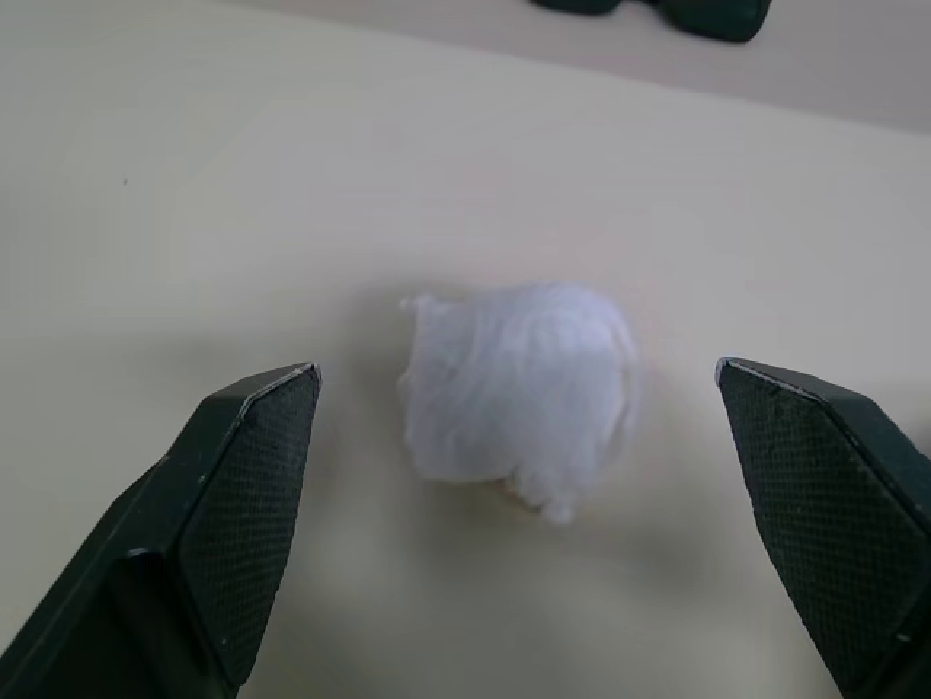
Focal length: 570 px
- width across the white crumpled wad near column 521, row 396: 4.7cm
